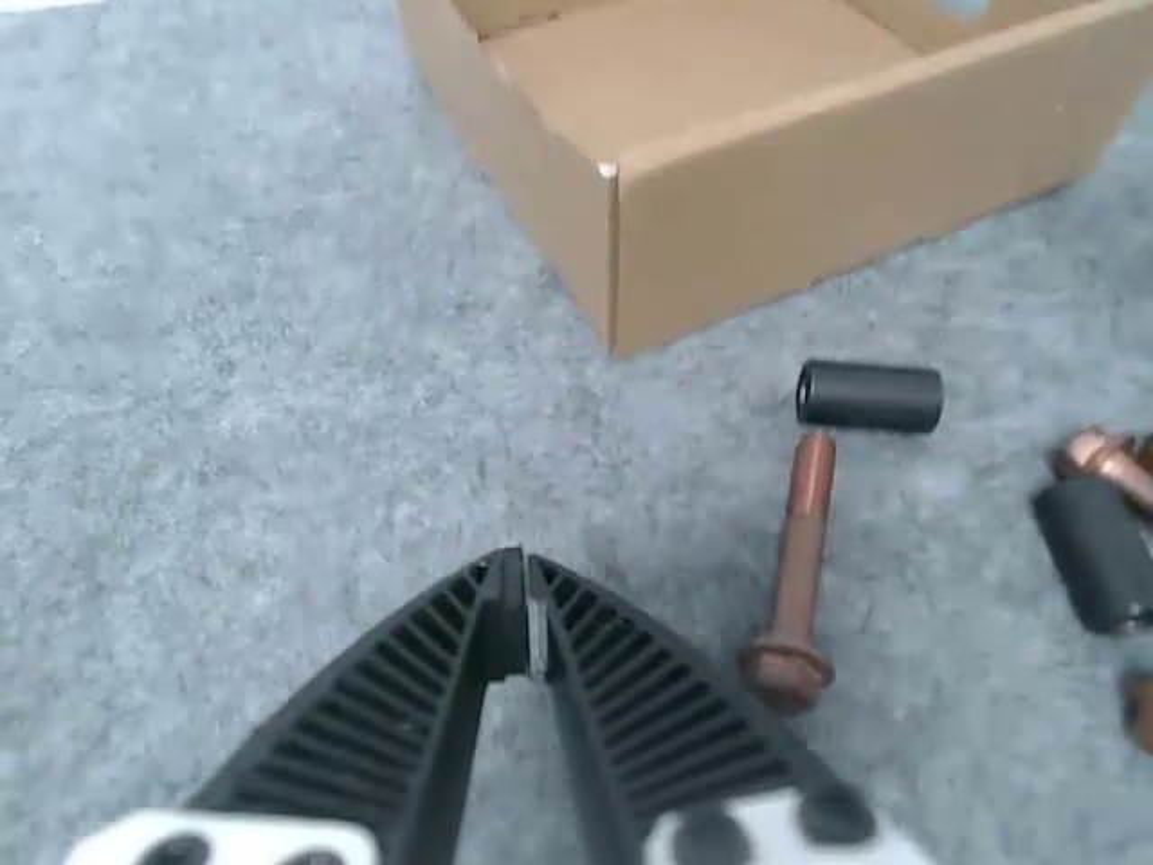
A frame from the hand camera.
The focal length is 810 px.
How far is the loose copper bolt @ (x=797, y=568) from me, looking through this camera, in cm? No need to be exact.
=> about 19 centimeters
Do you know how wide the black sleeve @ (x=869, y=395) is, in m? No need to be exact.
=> about 0.02 meters
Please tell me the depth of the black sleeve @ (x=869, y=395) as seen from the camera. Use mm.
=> about 212 millimeters
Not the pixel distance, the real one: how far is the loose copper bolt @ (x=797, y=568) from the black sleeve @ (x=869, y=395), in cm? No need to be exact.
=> about 5 centimeters
